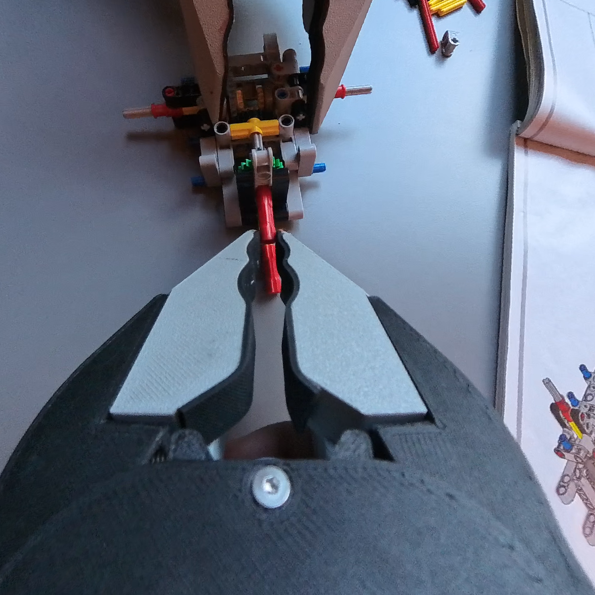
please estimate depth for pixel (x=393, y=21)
Approx. 208 mm.
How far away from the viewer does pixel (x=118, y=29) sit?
Approx. 175 mm.
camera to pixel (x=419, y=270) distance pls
Approx. 177 mm.
